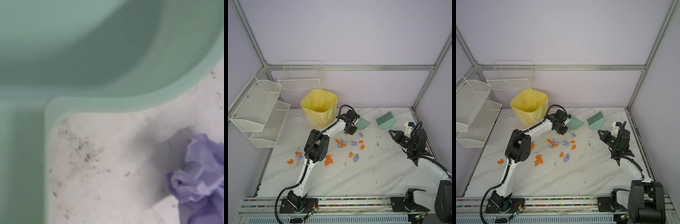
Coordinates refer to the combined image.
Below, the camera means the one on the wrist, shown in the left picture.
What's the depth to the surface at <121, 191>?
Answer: Around 12.4 cm
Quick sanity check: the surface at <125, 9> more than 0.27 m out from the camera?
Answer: No
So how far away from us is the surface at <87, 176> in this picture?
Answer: Around 12.0 cm
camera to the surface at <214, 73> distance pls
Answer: Around 13.4 cm
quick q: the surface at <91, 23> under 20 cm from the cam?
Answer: Yes
